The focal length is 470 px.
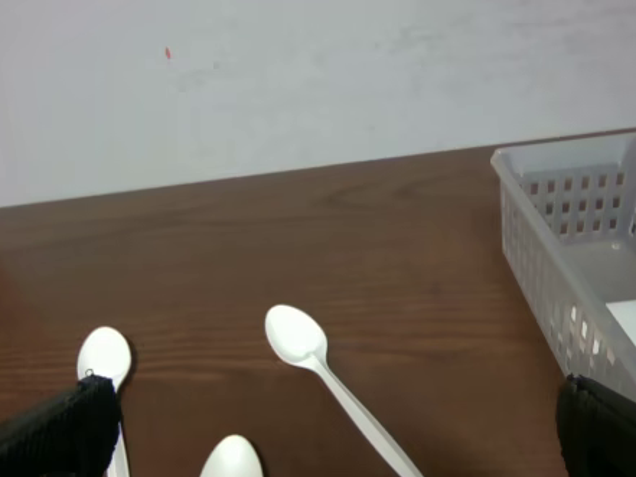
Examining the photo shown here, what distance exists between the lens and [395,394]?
0.954 feet

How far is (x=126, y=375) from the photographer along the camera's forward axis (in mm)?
340

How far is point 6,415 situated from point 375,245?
0.311 meters

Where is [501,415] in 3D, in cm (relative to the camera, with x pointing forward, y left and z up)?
(26.7, -10.6, -10.3)

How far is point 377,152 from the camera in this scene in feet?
1.921

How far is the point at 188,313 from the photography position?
1.283 feet

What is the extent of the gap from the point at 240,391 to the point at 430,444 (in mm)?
127

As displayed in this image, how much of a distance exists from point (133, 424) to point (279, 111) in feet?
1.249

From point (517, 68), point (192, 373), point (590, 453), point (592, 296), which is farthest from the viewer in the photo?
point (517, 68)

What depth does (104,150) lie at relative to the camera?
0.597 m

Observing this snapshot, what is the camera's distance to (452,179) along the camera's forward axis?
1.717 feet

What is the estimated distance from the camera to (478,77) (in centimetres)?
53.0

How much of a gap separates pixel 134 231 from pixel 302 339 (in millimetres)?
290

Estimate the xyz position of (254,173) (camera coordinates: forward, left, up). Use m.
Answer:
(0.608, 0.082, 0.084)

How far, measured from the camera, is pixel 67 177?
0.622 meters

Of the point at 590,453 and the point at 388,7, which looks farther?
the point at 388,7

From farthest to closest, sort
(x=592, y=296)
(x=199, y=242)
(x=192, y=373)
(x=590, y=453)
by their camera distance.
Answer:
(x=199, y=242) > (x=192, y=373) > (x=592, y=296) > (x=590, y=453)

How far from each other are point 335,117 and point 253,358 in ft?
1.083

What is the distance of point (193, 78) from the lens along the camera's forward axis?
1.780 feet

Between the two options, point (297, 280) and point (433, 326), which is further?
point (297, 280)

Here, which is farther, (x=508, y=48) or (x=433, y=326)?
(x=508, y=48)

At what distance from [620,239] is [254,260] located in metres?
0.318

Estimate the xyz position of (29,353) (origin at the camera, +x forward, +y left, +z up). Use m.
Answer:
(0.378, 0.230, -0.092)
